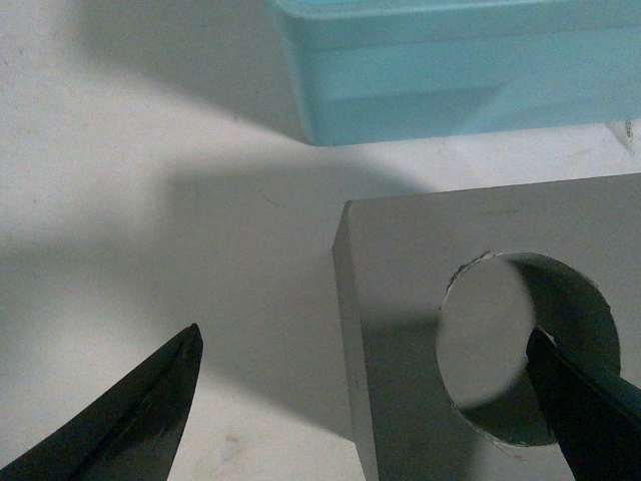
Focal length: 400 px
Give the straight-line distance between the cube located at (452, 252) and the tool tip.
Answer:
0.035 m.
